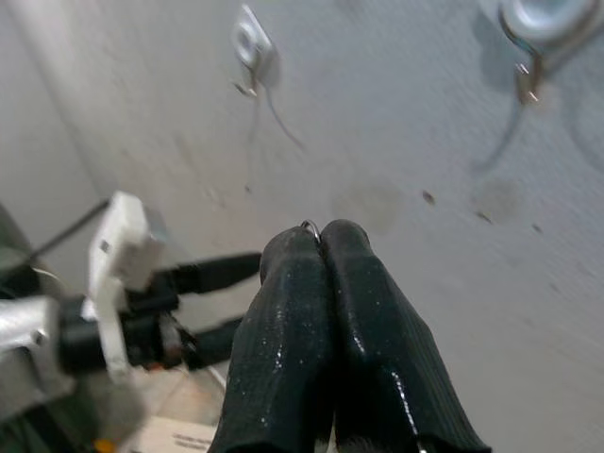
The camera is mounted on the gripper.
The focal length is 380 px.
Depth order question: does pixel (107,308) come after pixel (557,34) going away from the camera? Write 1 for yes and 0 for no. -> 1
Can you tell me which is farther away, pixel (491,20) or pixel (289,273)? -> Pixel (491,20)
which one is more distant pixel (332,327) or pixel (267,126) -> Pixel (267,126)
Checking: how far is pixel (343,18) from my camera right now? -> 8.6 inches
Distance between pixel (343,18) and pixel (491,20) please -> 3.5 inches
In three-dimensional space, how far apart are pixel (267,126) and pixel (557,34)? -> 9.2 inches
